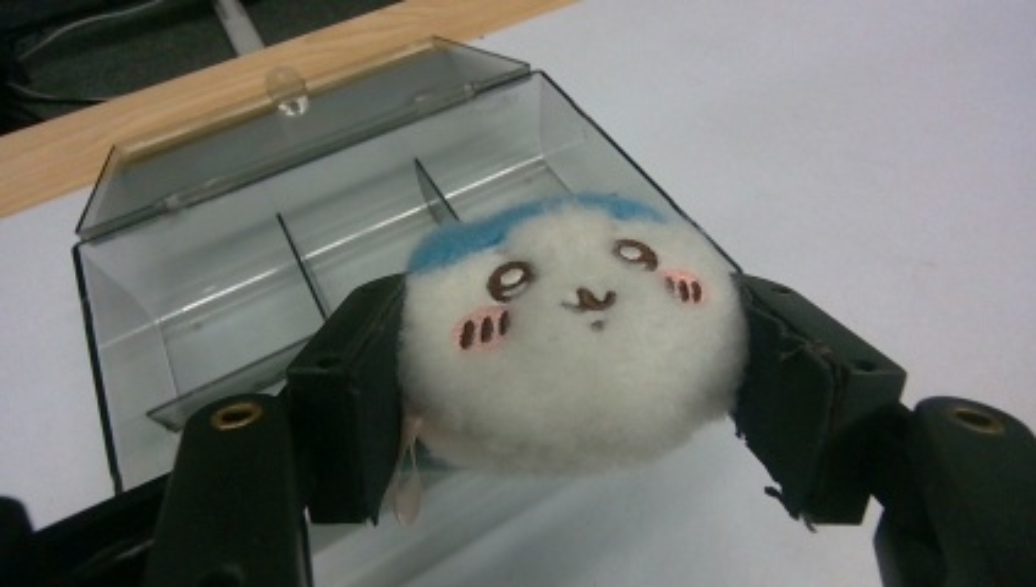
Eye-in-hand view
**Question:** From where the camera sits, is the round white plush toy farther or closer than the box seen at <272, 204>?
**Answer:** closer

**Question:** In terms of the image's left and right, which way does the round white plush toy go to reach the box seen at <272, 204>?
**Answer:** left

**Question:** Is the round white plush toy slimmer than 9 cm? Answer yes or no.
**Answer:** Yes.

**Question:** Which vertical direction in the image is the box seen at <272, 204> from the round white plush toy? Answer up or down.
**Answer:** up

